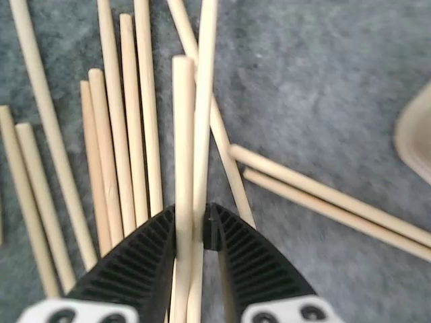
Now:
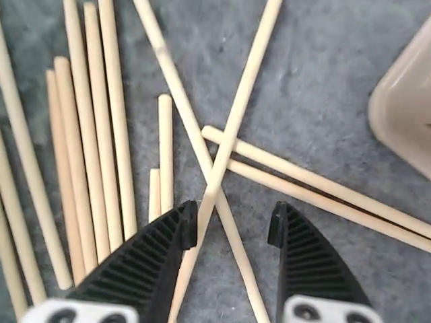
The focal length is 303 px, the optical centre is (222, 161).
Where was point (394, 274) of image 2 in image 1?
[401, 281]
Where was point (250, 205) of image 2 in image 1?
[272, 215]
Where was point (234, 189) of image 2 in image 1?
[258, 200]
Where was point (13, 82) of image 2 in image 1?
[46, 89]
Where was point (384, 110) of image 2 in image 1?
[412, 134]
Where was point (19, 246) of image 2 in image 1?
[52, 245]
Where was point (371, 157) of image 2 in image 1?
[393, 175]
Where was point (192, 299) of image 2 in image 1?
[212, 295]
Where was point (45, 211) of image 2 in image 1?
[78, 214]
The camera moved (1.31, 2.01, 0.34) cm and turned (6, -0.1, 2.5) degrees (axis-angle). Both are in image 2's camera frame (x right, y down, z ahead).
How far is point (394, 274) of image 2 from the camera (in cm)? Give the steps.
Same point in image 1: (401, 281)
Lens distortion: small
With the camera's turn undone = (401, 281) rotated by (-6, 0.1, -2.5) degrees = (416, 311)
Disparity in y = 311 - 274 = 37 px
Pixels from centre = 311 - 161 = 150 px
Depth = (focal length × move down - pixels from centre × move ahead) / disparity = (303 × 2.01 - 150 × 0.34) / 37 = (609.03 - 51) / 37 = 558.03 / 37 = 15.1 cm
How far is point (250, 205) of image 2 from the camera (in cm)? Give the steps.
Same point in image 1: (272, 215)
Lens distortion: small
With the camera's turn undone = (272, 215) rotated by (-6, 0.1, -2.5) degrees = (277, 246)
Disparity in y = 246 - 205 = 41 px
Pixels from centre = 246 - 161 = 85 px
Depth = (focal length × move down - pixels from centre × move ahead) / disparity = (303 × 2.01 - 85 × 0.34) / 41 = (609.03 - 28.9) / 41 = 580.13 / 41 = 14.1 cm
